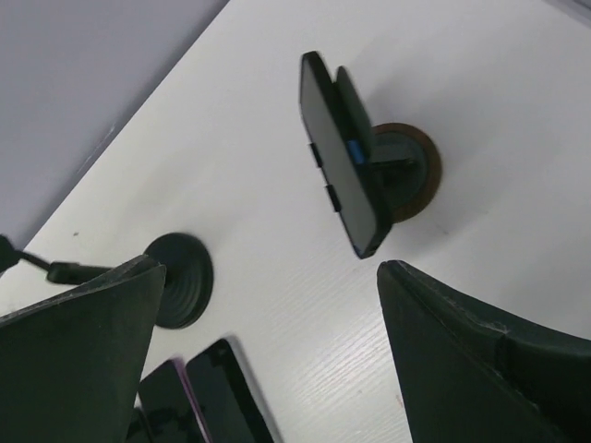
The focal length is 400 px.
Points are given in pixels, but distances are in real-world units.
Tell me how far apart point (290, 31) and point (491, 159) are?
265 mm

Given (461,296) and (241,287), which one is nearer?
(461,296)

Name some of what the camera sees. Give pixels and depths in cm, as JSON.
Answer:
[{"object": "dark phone", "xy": [343, 156], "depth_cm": 26.7}]

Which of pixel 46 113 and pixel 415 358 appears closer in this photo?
pixel 415 358

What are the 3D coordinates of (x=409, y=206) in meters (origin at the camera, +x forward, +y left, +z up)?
(0.350, -0.098, 0.013)

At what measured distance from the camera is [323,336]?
0.37 metres

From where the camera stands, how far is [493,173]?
1.080 ft

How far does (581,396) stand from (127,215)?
54.2cm

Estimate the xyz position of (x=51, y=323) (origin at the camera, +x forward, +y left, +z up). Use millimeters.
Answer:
(81, 51, -22)

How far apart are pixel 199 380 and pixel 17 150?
395 millimetres

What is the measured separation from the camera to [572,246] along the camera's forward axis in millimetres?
296

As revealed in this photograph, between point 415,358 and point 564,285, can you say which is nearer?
point 415,358

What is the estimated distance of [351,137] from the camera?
258mm

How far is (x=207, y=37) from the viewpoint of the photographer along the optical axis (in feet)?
1.70

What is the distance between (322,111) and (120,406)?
8.85 inches

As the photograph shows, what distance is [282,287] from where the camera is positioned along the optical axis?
0.40 m

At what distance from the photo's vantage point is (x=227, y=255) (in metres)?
0.44

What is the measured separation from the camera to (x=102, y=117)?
0.55 m
